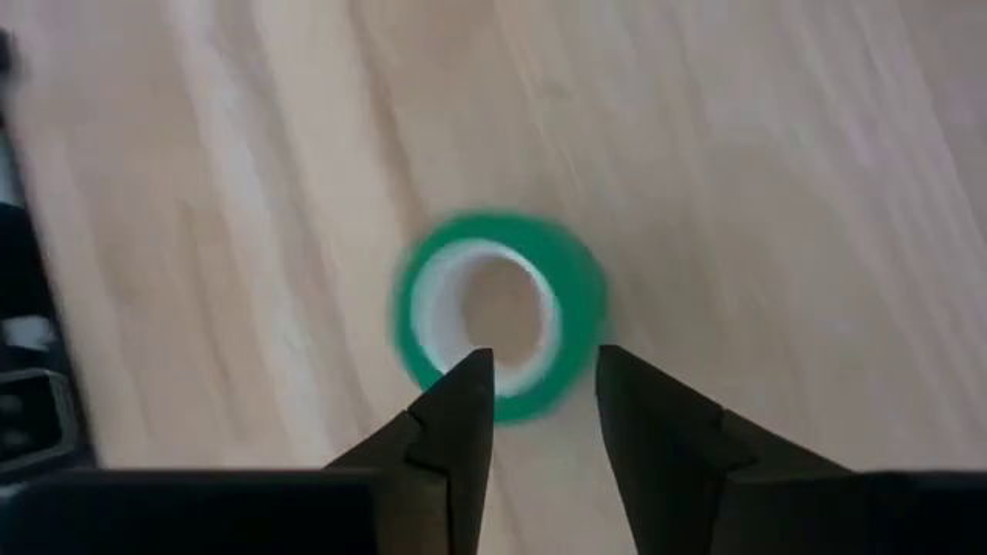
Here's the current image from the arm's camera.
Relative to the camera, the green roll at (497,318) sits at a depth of 7 in.
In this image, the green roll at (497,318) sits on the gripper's left.
